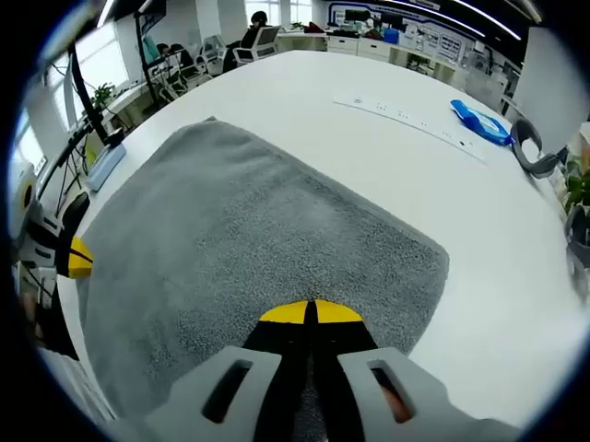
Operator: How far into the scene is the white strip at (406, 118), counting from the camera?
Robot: 0.268 meters.
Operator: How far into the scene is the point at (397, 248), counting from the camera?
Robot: 0.128 meters.
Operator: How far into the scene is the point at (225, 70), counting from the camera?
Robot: 2.179 meters.
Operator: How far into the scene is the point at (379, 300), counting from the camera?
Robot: 0.111 meters.
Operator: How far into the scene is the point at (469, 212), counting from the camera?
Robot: 0.161 meters.
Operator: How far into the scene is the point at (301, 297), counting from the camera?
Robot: 0.116 meters.
